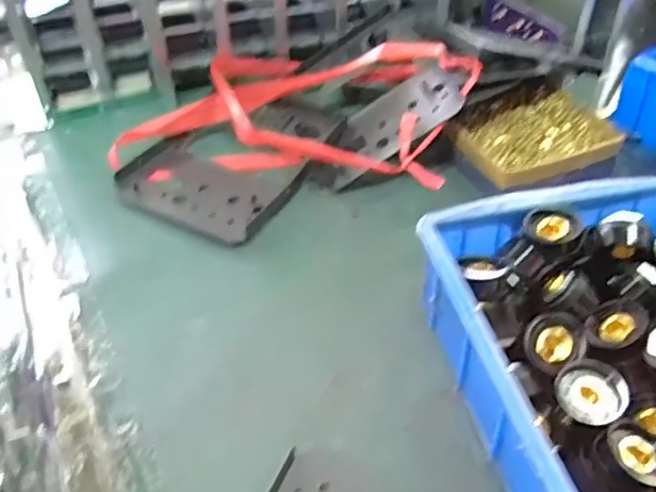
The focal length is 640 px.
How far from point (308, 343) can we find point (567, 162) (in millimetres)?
291

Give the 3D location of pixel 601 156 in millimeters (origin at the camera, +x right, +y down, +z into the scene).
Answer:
(251, -83, 586)

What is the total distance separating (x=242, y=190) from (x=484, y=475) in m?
0.323

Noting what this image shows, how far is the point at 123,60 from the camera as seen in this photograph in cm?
76.5

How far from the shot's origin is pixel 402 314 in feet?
1.593

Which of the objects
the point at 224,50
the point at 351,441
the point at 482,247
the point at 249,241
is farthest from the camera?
the point at 224,50

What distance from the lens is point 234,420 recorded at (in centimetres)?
41.7

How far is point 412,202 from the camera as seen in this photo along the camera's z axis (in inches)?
22.94

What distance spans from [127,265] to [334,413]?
216 mm

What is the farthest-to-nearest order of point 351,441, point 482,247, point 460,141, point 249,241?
point 460,141, point 249,241, point 482,247, point 351,441

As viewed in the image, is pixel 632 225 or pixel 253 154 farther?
pixel 253 154

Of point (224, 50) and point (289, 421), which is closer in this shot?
point (289, 421)

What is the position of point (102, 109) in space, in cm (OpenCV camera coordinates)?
(-25.8, -15.7, 73.2)

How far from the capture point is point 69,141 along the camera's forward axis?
0.661 meters

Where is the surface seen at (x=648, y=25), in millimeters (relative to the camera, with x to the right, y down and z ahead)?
(220, -152, 439)

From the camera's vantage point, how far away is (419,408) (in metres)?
0.426

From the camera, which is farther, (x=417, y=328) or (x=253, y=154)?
(x=253, y=154)

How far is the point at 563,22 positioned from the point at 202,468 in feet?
2.010

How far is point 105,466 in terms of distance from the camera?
39.6cm

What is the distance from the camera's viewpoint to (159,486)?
0.386 m

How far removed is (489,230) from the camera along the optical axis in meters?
0.455

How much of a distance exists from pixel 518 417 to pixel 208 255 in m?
0.297

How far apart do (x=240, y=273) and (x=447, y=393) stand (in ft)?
0.641
